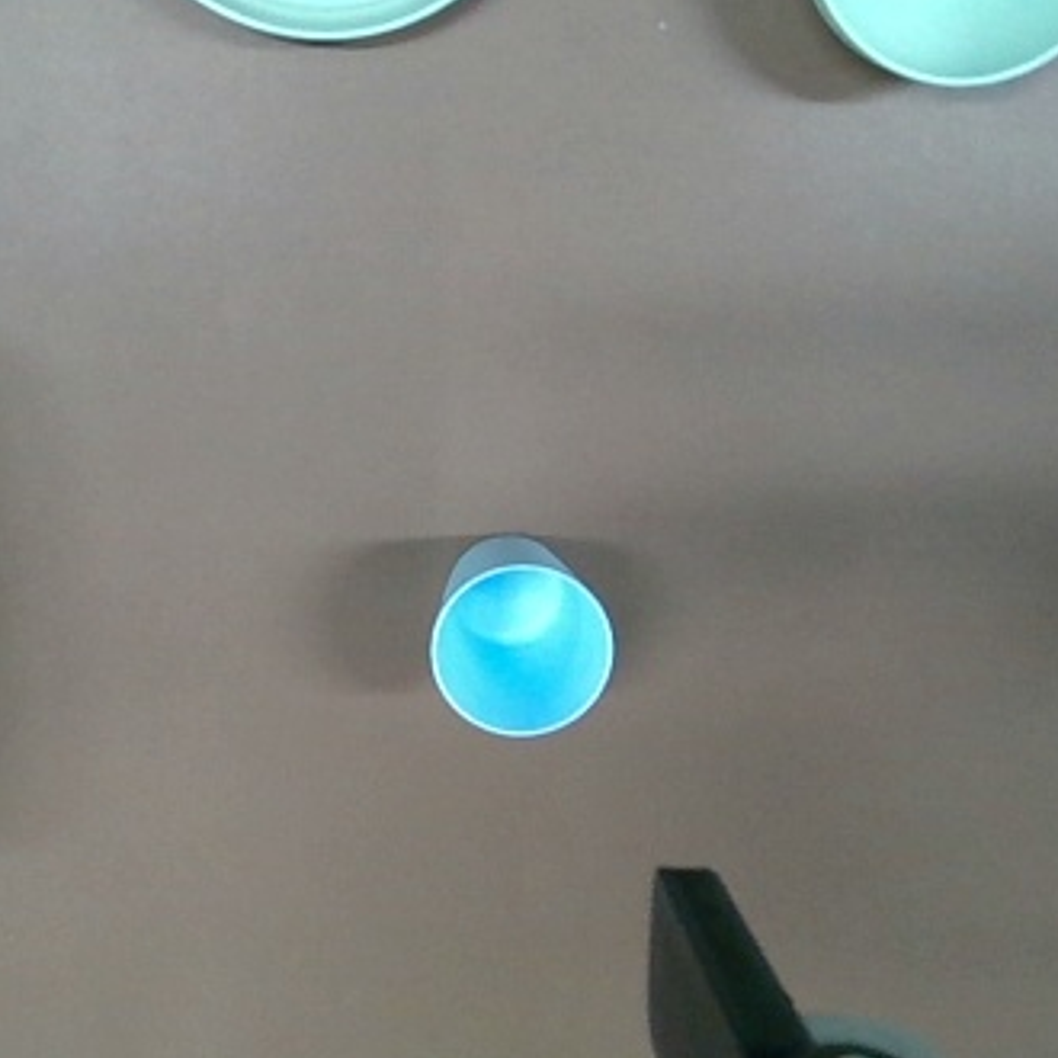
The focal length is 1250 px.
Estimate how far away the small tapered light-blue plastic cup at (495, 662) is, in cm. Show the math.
Real span ≈ 8.3 cm
Endpoints: (452, 706), (577, 581)
Span in pixels = sqrt((577 - 452)^2 + (706 - 581)^2) = 177 px
Distance from the camera = focal length * real span / span in pixels = 1250 * 8.3 / 177 = 58.6 cm
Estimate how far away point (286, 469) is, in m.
0.592
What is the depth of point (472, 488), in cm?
59.6
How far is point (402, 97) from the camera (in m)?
0.555
